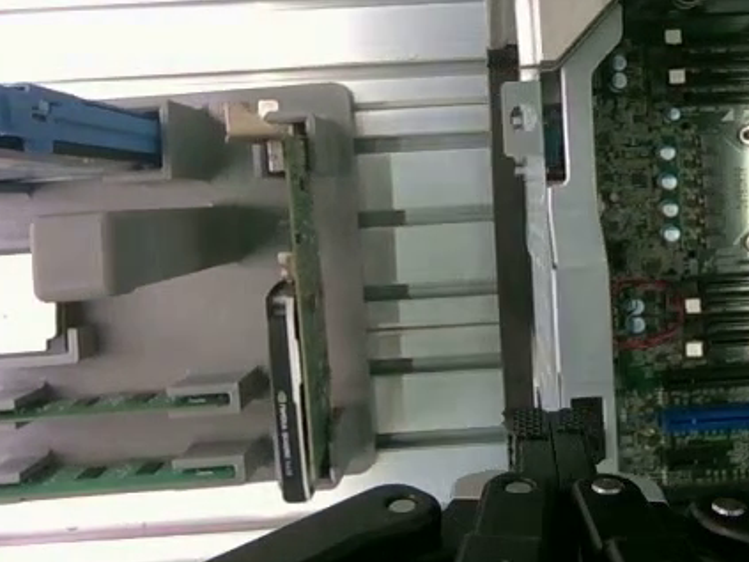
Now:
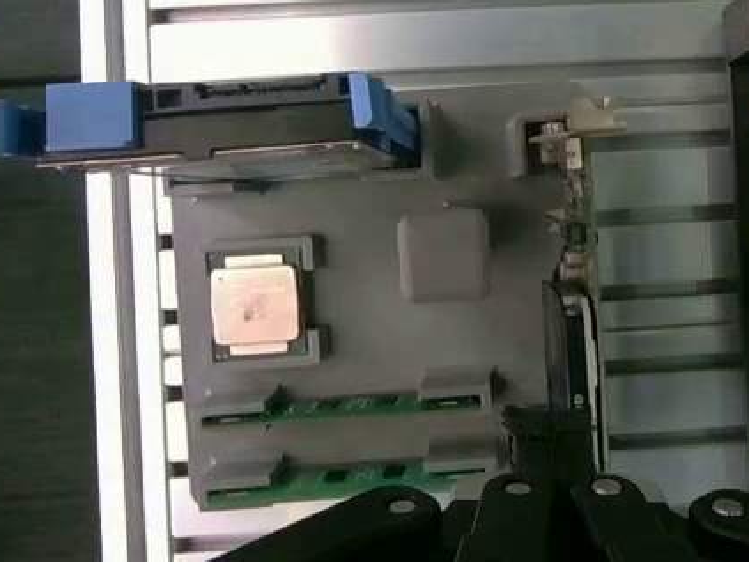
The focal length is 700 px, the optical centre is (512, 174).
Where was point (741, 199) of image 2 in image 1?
[496, 200]
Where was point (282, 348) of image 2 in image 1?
[41, 347]
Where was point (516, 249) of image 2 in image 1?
[271, 249]
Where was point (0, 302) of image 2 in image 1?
out of view
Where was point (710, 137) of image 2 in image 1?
[478, 138]
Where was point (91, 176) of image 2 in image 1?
out of view
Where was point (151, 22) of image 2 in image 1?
out of view
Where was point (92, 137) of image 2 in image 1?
out of view
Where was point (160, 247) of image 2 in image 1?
out of view
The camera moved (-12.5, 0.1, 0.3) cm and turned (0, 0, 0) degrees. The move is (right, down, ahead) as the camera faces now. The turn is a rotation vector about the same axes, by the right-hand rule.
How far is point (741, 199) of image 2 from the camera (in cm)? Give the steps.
Match in image 1: (496, 200)
Lens distortion: small
Without the rotation = (496, 200) rotated by (0, 0, 0) degrees = (496, 200)
Parallax in x = 496 - 741 = -245 px
Pixels from centre = 496 - 512 = -16 px
Depth = (focal length · move right - pixels from centre · move ahead) / parallax = (700 · (-12.5) - (-16) · 0.3) / (-245) = (-8750 - (-4.8)) / (-245) = -8745.2 / (-245) = 35.7 cm
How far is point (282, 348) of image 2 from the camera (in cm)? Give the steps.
Match in image 1: (41, 347)
Lens distortion: small
Without the rotation = (41, 347) rotated by (0, 0, 0) degrees = (41, 347)
Parallax in x = 41 - 282 = -241 px
Pixels from centre = 41 - 512 = -471 px
Depth = (focal length · move right - pixels from centre · move ahead) / parallax = (700 · (-12.5) - (-471) · 0.3) / (-241) = (-8750 - (-141.3)) / (-241) = -8608.7 / (-241) = 35.7 cm
